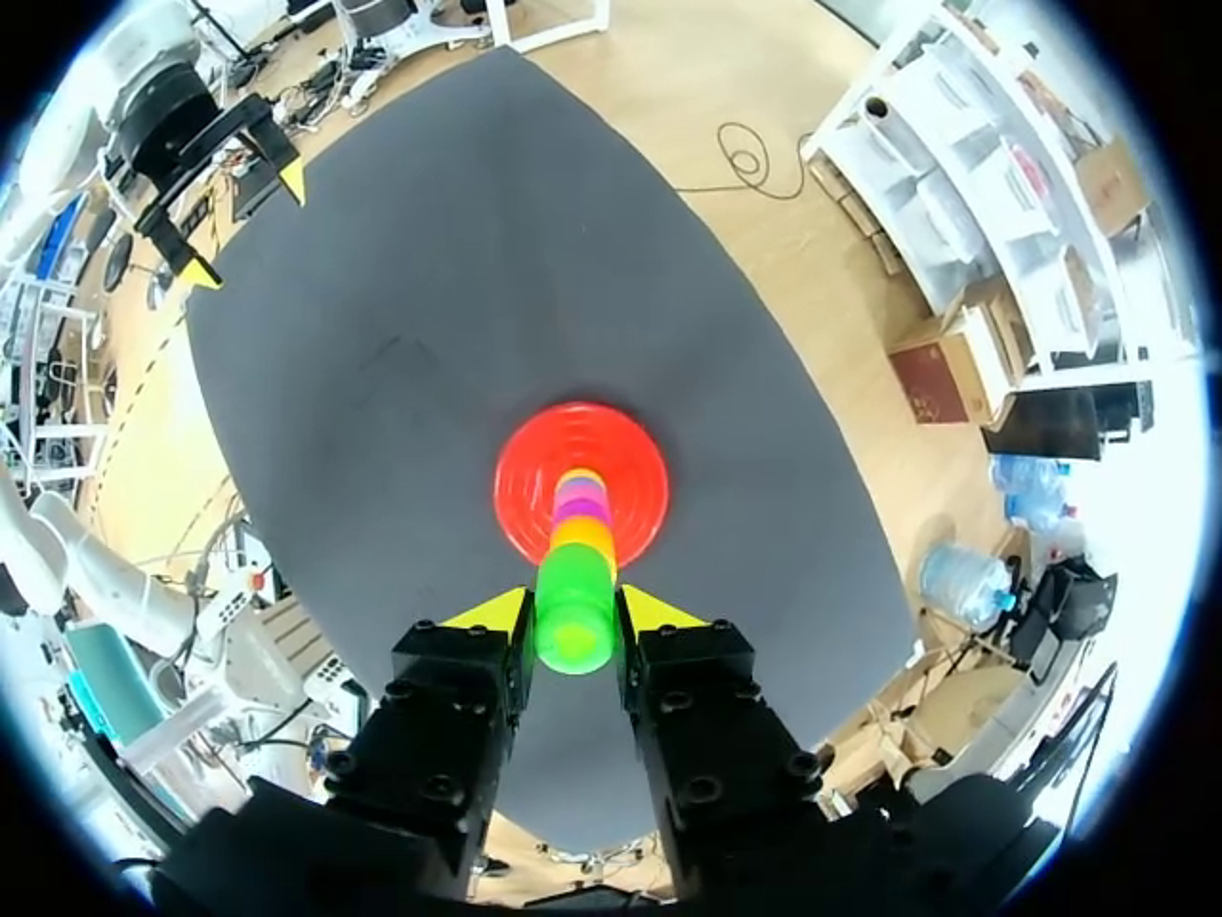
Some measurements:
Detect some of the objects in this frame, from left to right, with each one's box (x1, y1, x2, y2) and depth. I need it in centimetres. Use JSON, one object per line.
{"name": "red plate", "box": [495, 401, 668, 567], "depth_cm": 38.8}
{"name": "brown cardboard box", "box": [810, 153, 852, 201], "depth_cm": 108.9}
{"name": "brown cardboard box", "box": [838, 193, 880, 237], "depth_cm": 109.4}
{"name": "brown cardboard box", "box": [871, 231, 905, 277], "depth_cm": 110.5}

